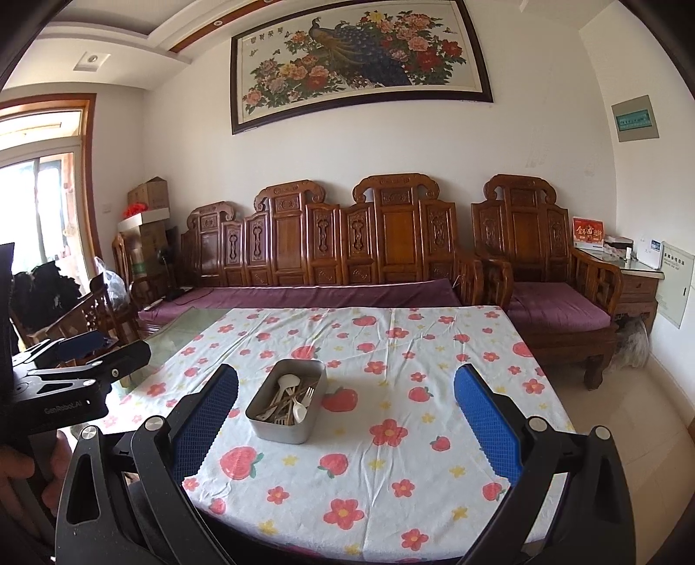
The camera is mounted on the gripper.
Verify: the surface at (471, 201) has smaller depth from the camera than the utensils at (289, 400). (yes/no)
No
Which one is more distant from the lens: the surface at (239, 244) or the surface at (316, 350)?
The surface at (239, 244)
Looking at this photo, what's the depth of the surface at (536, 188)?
Roughly 4.1 ft
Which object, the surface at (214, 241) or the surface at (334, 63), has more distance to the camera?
The surface at (214, 241)
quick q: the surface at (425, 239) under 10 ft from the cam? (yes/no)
Yes
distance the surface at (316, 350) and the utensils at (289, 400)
Roughly 0.7 ft
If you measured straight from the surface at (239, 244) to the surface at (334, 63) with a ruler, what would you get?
Roughly 4.7 ft
